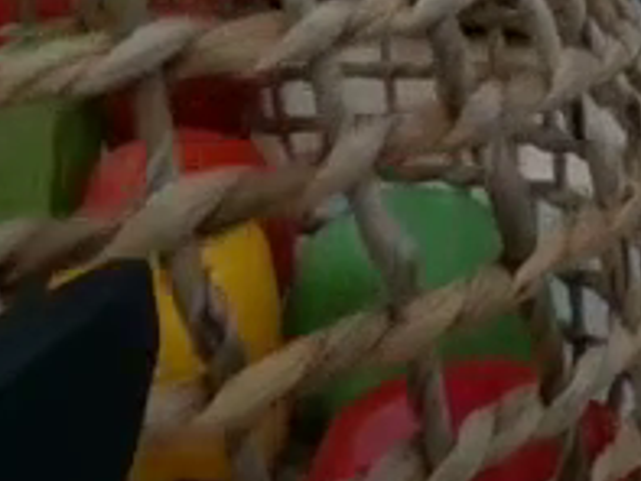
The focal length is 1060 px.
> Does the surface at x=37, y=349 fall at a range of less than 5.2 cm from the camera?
no
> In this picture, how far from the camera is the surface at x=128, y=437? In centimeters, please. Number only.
10.2
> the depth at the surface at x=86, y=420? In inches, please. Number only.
3.6
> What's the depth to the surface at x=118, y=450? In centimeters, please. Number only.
10.0
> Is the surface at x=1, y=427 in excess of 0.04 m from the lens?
yes
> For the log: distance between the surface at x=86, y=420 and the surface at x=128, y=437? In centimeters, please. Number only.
1.0
